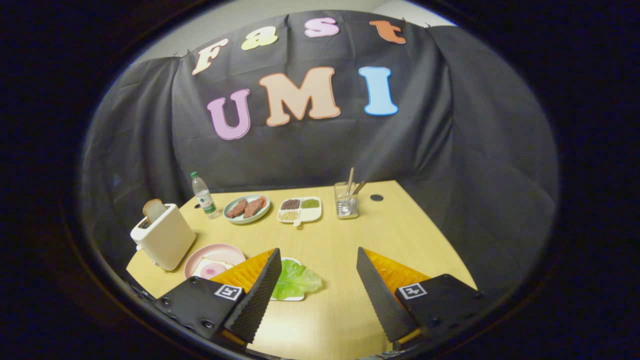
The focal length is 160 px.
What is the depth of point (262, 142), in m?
0.82
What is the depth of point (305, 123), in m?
0.76
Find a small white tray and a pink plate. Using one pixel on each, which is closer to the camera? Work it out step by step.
Small white tray: at (310, 214), depth ~ 57.4 cm
Pink plate: at (225, 253), depth ~ 38.5 cm
Depths: 38.5 < 57.4
Closer: pink plate
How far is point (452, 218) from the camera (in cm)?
77.0
